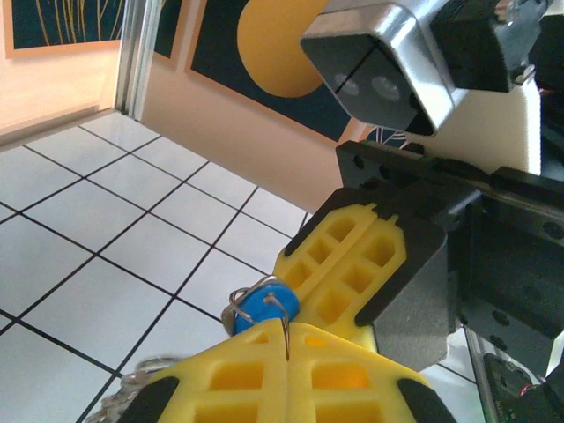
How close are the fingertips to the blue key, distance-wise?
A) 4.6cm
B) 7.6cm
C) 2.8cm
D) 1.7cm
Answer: D) 1.7cm
